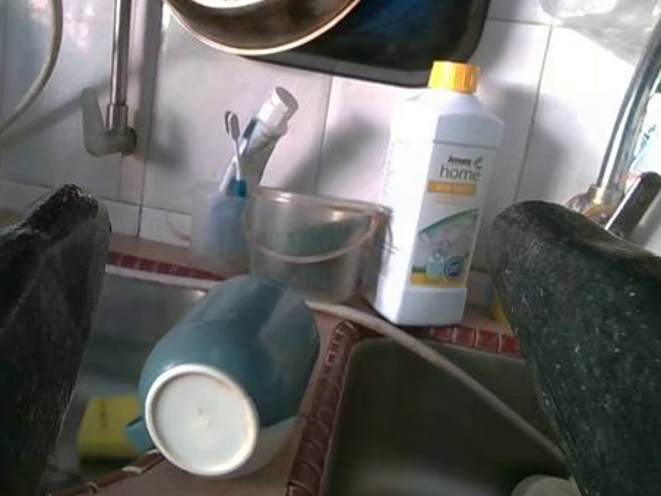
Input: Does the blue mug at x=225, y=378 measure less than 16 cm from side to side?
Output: Yes.
